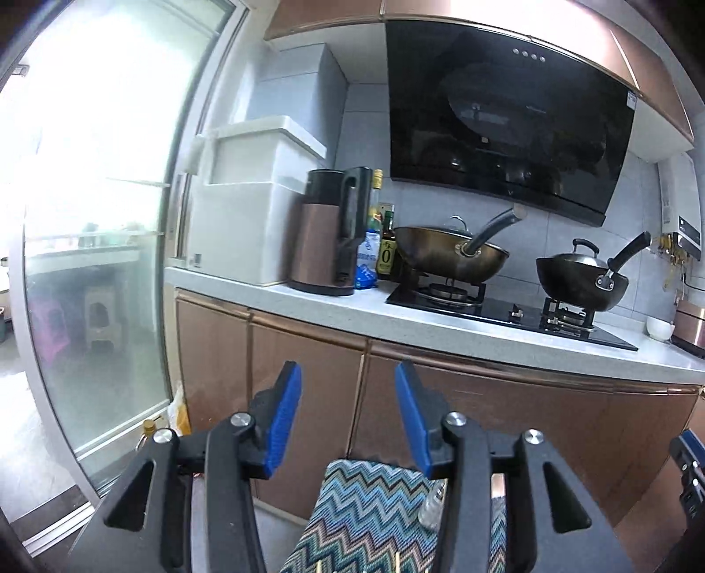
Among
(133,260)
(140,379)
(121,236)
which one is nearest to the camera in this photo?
(121,236)

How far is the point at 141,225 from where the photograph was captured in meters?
0.664

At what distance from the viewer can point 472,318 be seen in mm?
521

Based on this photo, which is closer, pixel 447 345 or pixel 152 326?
pixel 447 345

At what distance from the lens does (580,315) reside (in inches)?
23.00

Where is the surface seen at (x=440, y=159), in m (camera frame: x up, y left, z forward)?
(0.478, -0.317, 0.817)

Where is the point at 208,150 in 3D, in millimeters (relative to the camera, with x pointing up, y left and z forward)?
(363, 350, 537)

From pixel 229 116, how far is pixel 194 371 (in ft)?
2.705

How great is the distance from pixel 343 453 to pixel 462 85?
101.2 centimetres

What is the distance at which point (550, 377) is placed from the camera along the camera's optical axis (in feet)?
1.283

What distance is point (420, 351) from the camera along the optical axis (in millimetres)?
459

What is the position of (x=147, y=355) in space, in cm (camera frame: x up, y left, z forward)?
(-21.7, 74.8, 78.2)

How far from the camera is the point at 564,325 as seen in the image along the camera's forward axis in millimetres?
571

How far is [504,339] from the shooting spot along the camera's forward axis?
1.333 feet

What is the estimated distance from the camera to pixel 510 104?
51.0 cm

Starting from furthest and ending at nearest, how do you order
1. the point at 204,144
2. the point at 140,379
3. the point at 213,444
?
the point at 140,379
the point at 204,144
the point at 213,444

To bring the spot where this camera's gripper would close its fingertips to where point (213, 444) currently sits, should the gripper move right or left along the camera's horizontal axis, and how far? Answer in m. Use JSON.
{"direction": "left", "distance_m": 0.039}

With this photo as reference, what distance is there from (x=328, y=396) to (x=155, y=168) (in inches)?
34.06

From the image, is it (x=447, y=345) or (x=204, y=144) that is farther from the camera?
(x=204, y=144)

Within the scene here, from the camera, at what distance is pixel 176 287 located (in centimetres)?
61.5

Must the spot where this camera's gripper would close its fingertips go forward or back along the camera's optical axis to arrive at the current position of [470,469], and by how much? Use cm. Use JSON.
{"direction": "back", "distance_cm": 7.5}

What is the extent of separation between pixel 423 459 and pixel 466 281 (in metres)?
0.688

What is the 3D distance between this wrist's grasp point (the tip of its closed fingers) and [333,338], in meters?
0.376

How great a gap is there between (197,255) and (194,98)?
24.24 inches

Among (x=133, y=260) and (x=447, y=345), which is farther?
(x=133, y=260)

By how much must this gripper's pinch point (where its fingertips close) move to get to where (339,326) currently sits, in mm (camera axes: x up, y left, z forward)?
(-19, 17, 359)

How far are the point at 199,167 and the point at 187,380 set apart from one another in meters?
0.589
